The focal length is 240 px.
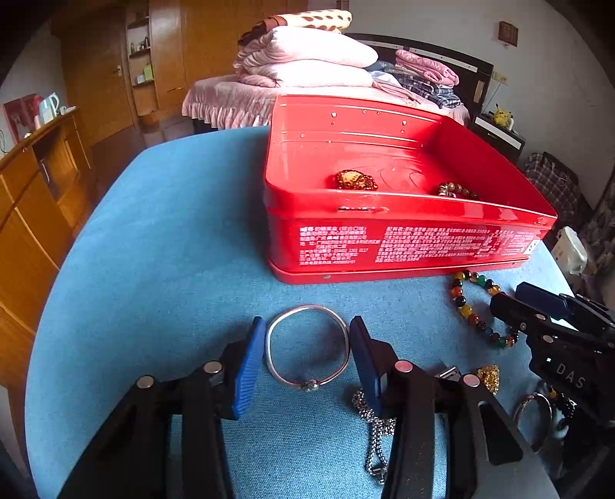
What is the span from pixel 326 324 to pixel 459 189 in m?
0.22

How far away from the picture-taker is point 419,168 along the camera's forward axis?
0.849 feet

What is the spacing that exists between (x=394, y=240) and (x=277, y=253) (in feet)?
0.21

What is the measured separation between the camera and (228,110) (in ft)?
3.40

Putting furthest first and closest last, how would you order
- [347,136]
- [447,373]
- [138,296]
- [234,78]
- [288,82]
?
[234,78] → [288,82] → [347,136] → [138,296] → [447,373]

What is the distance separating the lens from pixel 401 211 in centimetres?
10.4

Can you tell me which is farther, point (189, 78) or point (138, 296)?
point (189, 78)

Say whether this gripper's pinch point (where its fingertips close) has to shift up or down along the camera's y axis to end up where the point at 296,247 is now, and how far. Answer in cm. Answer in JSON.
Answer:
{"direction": "up", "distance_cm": 4.2}

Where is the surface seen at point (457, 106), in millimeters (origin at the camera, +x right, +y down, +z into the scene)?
(1225, -1270, 1318)

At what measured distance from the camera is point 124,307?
124 mm

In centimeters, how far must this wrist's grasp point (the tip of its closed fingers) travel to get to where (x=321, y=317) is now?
0.9

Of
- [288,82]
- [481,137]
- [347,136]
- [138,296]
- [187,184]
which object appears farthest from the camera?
[481,137]

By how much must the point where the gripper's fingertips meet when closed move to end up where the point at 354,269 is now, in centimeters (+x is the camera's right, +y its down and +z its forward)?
(2.8, -3.0, 0.6)

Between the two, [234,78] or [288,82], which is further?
[234,78]

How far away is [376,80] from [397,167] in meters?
1.30

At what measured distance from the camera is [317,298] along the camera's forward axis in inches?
5.47

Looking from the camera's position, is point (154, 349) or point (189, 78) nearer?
point (154, 349)

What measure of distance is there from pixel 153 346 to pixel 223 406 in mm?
81

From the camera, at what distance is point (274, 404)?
0.10 m

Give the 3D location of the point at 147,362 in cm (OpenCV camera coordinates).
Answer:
(-9.3, 5.9, 10.4)

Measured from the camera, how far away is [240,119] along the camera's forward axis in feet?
3.15

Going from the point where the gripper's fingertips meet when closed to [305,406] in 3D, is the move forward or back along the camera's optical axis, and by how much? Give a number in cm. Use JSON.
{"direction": "back", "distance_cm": 3.1}

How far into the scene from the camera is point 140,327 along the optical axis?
0.12m

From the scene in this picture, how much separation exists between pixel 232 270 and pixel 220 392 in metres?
0.09

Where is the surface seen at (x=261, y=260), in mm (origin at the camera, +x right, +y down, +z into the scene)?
(-31, -1, 156)

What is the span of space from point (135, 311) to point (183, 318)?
0.131 ft

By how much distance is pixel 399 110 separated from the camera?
0.25m
